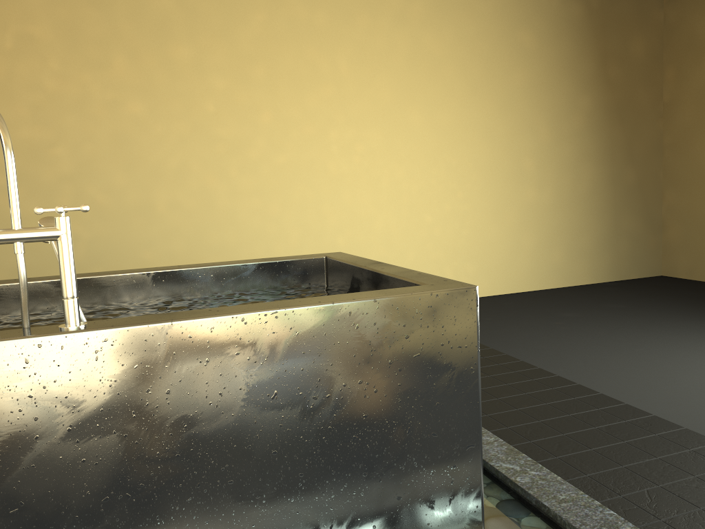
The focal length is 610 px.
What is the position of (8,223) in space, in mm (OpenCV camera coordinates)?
(-2323, -214, 4124)

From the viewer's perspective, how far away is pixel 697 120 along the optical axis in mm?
5600

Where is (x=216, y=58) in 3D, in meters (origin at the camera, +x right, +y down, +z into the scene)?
(-1.00, -1.44, 4.49)

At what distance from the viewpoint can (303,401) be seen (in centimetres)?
138

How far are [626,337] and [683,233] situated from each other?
259 centimetres

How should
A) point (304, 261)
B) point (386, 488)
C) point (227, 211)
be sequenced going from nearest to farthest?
point (386, 488), point (304, 261), point (227, 211)

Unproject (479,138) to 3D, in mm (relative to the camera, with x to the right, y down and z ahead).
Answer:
(1100, -1014, 5288)

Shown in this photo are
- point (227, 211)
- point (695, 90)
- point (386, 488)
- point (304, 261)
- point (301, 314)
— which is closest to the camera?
point (301, 314)

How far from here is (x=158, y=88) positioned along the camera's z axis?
437cm

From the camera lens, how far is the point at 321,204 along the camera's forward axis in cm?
486

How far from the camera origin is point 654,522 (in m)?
1.77

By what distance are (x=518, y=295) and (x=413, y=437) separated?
4.14m

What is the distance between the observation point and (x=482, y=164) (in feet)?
17.4

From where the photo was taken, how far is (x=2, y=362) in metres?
1.17

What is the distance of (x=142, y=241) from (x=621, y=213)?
172 inches

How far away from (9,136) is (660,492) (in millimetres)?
2058

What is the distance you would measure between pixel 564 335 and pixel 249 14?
3.20 metres

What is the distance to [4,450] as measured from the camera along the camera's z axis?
118 centimetres

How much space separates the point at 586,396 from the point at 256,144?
297 centimetres

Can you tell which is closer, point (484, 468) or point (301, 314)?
point (301, 314)

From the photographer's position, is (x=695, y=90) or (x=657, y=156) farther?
(x=657, y=156)

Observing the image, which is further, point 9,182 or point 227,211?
point 227,211

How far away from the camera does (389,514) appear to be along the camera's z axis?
148 centimetres
